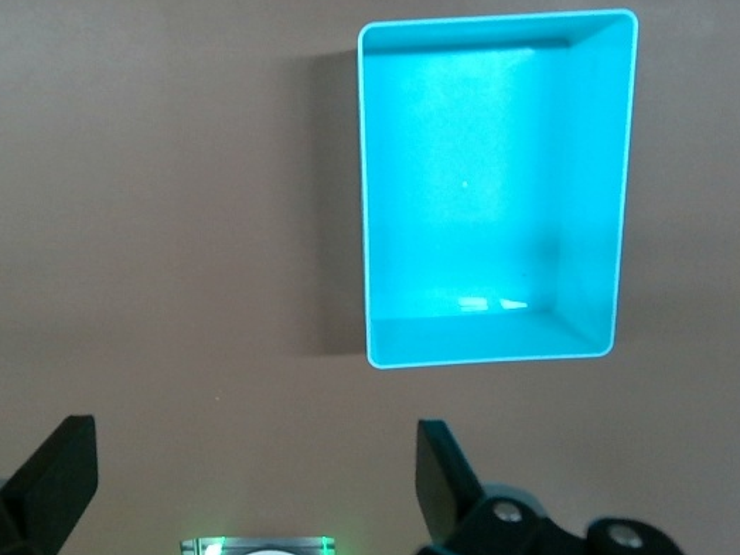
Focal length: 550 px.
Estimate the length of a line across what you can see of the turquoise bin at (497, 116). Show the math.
Real size: about 25.0 cm
Edge pixels: (363, 193), (625, 185)
Size in the image = sqrt((625 - 363)^2 + (193 - 185)^2) = 262 px
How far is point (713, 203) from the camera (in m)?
0.603
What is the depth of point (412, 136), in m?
0.588
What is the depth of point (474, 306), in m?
0.630
